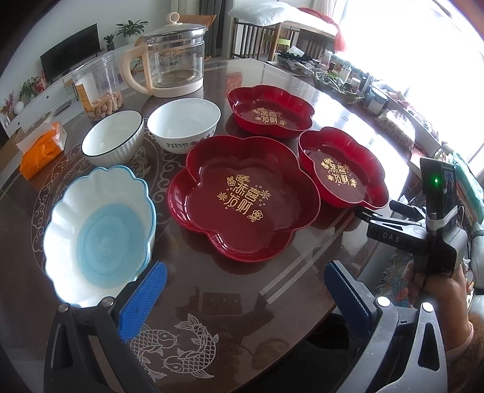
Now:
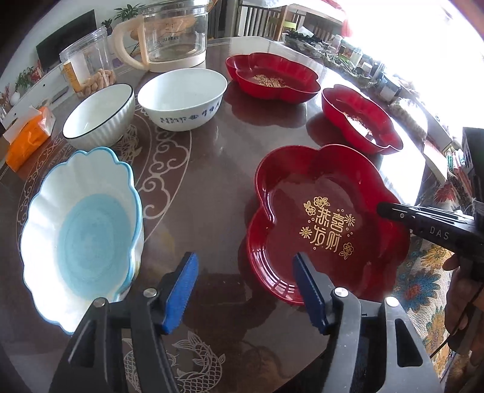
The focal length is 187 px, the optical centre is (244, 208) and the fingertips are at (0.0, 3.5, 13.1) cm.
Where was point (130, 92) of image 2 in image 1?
[140, 120]
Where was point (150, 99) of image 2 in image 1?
[157, 126]
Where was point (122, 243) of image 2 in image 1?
[136, 244]
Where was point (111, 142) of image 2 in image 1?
[125, 160]
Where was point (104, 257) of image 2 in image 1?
[119, 254]
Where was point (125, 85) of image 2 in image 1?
[135, 112]
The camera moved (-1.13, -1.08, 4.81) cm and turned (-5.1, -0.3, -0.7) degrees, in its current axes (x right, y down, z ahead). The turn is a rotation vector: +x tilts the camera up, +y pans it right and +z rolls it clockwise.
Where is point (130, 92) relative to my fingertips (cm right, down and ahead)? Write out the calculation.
Match in image 1: (140, 120)
Lens distortion: too large to triangulate
Depth ≈ 17.0 cm
Right of the camera ≈ -14.5 cm
Down from the camera ≈ -14.7 cm
From the fingertips = (right, down, depth) - fingertips = (-14.5, -14.7, 17.0) - (0.0, 3.5, 13.1) = (-14.5, -18.2, 3.9) cm
Between the fingers? no
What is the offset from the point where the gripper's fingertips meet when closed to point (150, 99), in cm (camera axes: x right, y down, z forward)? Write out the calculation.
Match in image 1: (157, 126)
Lens distortion: too large to triangulate
Depth ≈ 18.7 cm
Right of the camera ≈ -12.0 cm
Down from the camera ≈ -14.0 cm
From the fingertips = (right, down, depth) - fingertips = (-12.0, -14.0, 18.7) - (0.0, 3.5, 13.1) = (-12.0, -17.5, 5.6) cm
Between the fingers? no
